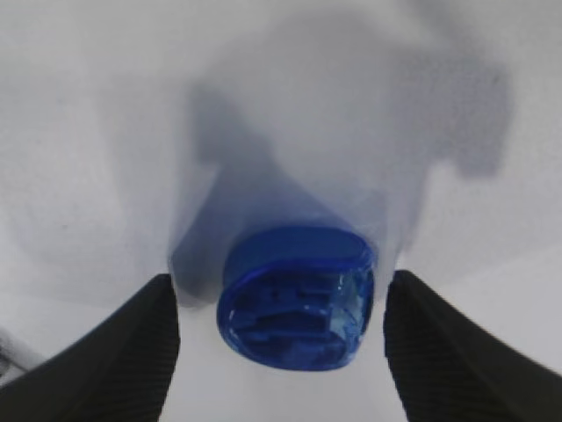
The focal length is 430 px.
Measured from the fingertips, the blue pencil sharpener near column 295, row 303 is 14 mm away.
